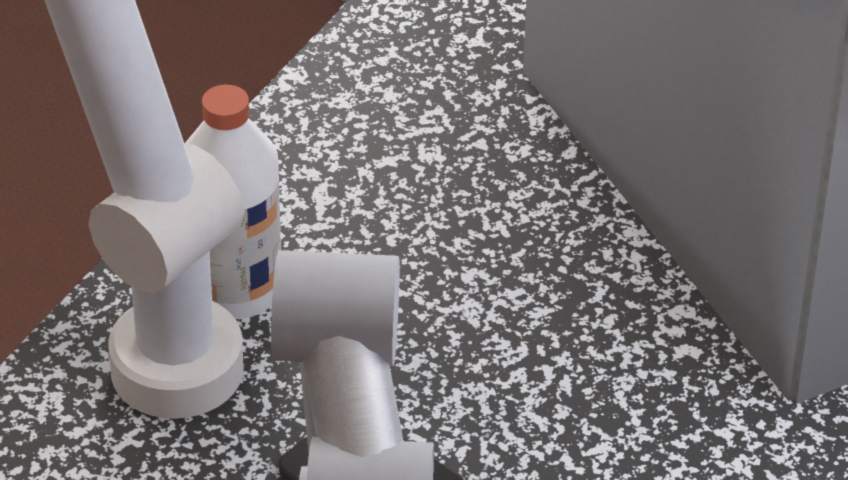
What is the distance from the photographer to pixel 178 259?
1829 mm

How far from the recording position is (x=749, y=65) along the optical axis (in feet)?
6.06

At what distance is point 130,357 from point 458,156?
1.054 feet

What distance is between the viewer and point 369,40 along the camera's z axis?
7.243 feet

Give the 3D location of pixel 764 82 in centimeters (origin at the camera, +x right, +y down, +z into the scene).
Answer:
(21.2, -9.8, 183.5)

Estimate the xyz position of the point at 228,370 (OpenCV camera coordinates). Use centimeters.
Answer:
(-12.7, 8.5, 192.1)

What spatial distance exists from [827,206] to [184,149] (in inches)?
15.74

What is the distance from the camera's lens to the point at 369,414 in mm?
1477

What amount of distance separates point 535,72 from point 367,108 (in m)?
0.13

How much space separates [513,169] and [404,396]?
23.5 cm

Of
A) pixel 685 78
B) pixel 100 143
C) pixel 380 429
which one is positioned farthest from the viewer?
pixel 685 78

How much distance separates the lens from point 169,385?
6.255 feet

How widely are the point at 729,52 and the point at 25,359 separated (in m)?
0.51

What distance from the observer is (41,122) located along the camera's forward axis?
3420 mm

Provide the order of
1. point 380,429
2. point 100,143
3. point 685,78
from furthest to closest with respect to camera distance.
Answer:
1. point 685,78
2. point 100,143
3. point 380,429

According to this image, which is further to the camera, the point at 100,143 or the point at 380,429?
the point at 100,143

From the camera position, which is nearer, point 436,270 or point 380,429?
point 380,429

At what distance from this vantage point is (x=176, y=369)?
1914mm

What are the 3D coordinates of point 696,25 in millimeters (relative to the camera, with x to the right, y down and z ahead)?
(175, -138, 1896)

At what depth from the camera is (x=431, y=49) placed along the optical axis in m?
2.20

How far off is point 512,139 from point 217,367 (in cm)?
33.0

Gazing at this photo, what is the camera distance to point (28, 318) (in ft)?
10.47
